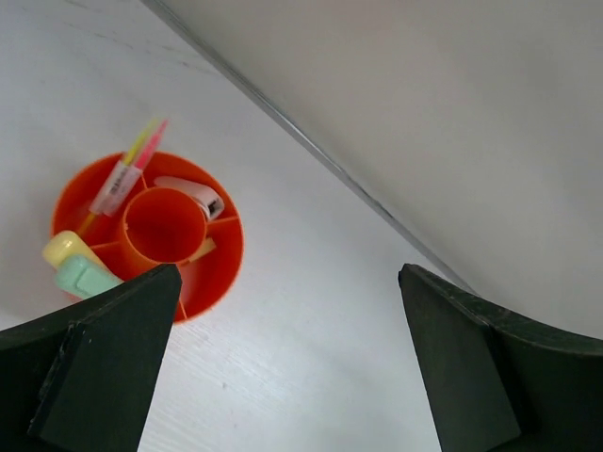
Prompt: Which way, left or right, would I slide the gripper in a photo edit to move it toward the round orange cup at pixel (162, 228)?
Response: Left

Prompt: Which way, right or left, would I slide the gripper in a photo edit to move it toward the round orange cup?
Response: Left

